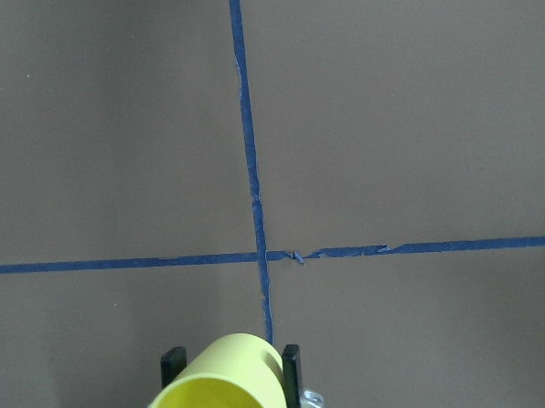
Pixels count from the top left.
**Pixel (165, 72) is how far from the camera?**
40.6cm

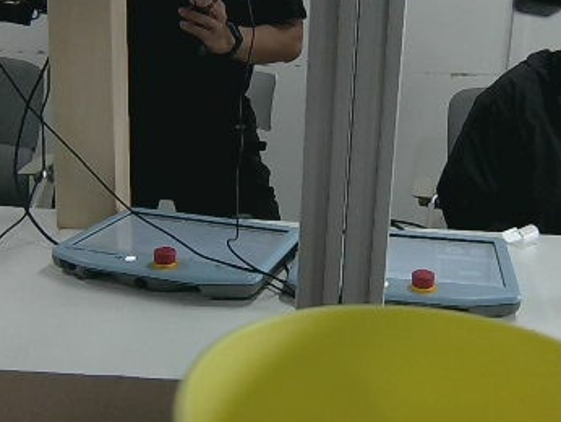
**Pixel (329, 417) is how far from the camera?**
13.9cm

